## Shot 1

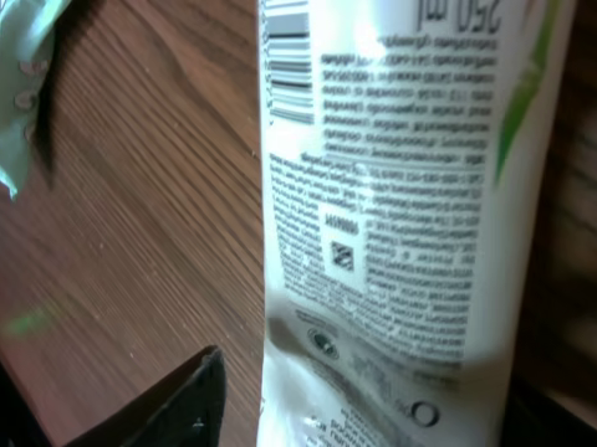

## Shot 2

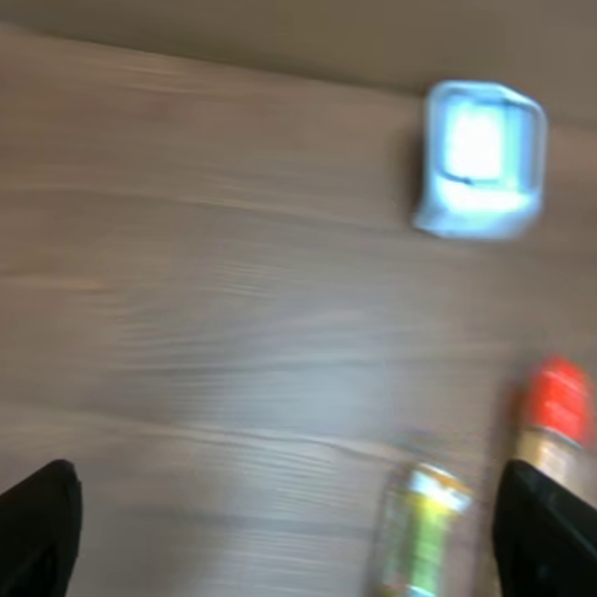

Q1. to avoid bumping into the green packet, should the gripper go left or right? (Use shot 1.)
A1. right

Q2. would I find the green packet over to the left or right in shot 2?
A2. right

